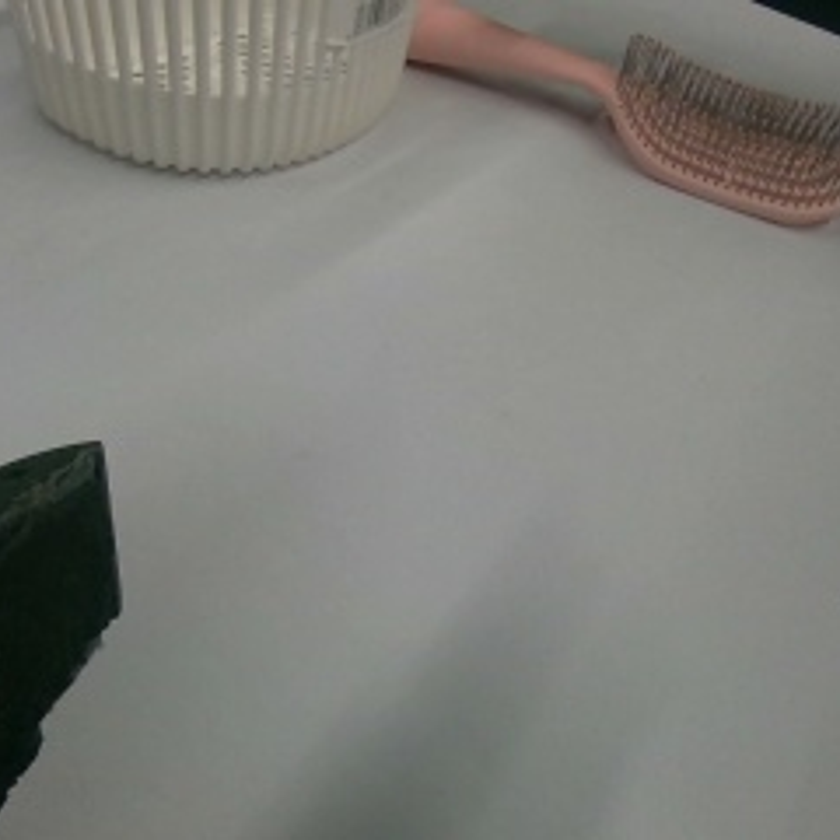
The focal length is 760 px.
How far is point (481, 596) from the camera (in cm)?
17.9
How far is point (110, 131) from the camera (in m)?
0.25
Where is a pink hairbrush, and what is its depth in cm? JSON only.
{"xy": [775, 155], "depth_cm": 33.4}
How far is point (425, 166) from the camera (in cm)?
29.6
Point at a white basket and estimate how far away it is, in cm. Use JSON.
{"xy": [253, 106], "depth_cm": 24.4}
